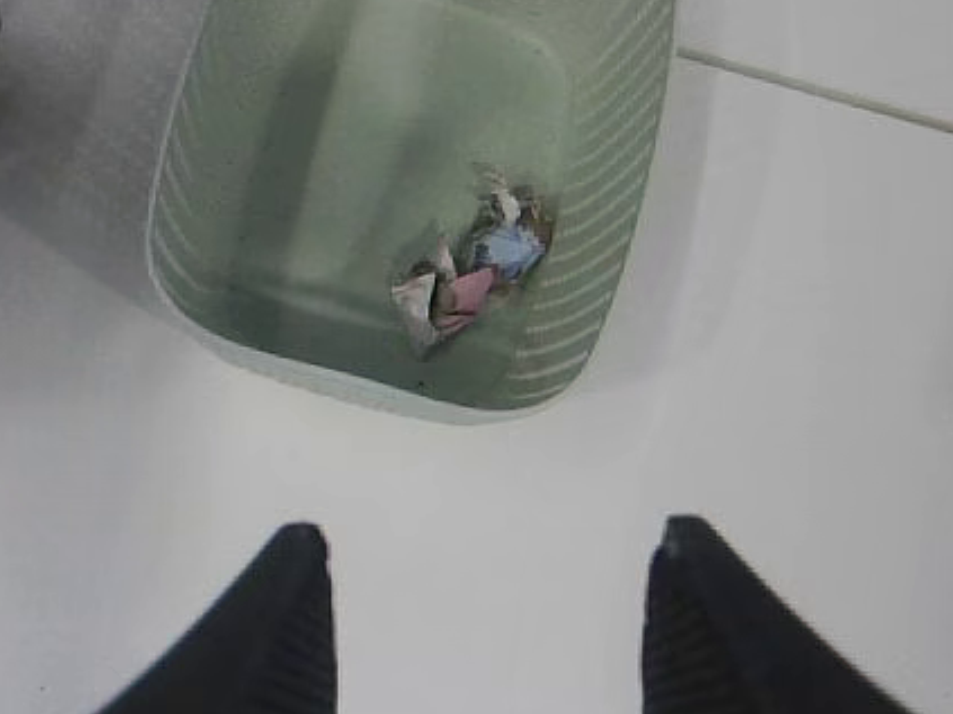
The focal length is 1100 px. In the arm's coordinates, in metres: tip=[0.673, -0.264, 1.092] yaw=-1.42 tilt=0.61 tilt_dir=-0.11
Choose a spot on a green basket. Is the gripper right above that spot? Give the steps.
Green basket: at (433, 12)
Spot straight below the gripper: (326, 513)
Gap right in the picture ≈ 0.043 m
Gap up in the picture ≈ 0.212 m
Picture right, in the arm's axes = (cos(yaw), sin(yaw)) = (cos(-1.42), sin(-1.42)) = (0.150, -0.989)
Picture up, in the arm's axes = (-sin(yaw), cos(yaw)) = (0.989, 0.150)
Move = gap right * picture right + gap up * picture up = 0.043 * (0.150, -0.989) + 0.212 * (0.989, 0.150) = (0.216, -0.011) m
Goal = tip + move = (0.673, -0.264) + (0.216, -0.011) = (0.889, -0.275) m
Distance to move = sqrt(0.216^2 + (-0.011)^2) = 0.216 m
Lined up (within 0.02 m)? 0.216 >= 0.02, so no
